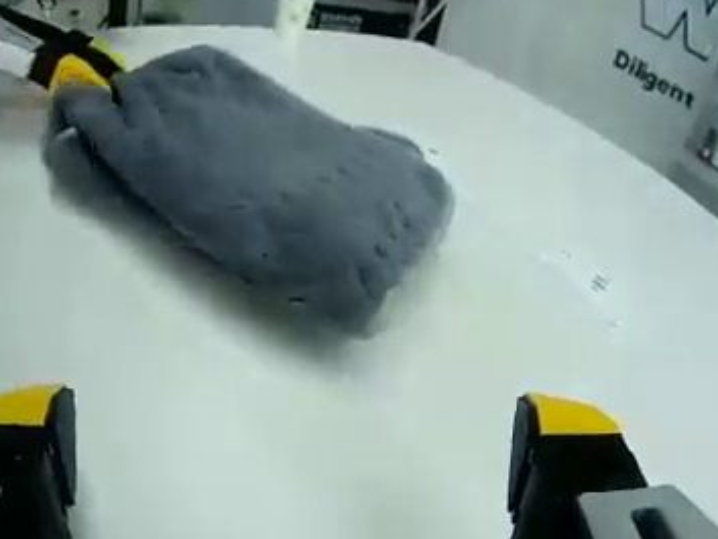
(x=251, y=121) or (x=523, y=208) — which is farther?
(x=523, y=208)

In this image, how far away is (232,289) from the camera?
21.0cm

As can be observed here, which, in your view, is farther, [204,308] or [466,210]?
[466,210]

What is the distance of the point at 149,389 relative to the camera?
15.4cm

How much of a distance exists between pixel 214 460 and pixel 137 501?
0.109 feet

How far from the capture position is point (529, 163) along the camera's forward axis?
480 mm

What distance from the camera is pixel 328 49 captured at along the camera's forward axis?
0.67 metres

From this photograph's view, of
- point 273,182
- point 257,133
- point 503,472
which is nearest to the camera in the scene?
point 503,472

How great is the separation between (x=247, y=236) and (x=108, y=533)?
5.42 inches

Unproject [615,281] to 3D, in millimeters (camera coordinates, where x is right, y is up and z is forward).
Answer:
(224, -19, 327)

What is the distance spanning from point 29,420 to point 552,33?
2.74 metres

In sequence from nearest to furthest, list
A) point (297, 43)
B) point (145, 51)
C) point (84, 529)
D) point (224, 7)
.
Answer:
point (84, 529) < point (145, 51) < point (297, 43) < point (224, 7)

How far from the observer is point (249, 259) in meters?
0.19

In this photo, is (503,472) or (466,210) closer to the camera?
(503,472)

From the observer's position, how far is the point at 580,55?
2046mm

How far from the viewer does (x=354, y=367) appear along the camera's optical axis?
7.76 inches

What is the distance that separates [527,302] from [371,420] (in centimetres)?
14.7

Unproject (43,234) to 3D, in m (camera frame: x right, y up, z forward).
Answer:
(-0.172, 0.013, 0.191)

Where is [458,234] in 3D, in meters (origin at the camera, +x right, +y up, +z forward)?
(0.073, 0.023, 0.309)

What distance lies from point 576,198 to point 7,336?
0.52 metres

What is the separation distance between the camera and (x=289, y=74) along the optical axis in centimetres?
50.8

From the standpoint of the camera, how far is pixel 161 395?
15.4cm

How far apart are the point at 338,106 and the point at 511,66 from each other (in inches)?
92.01
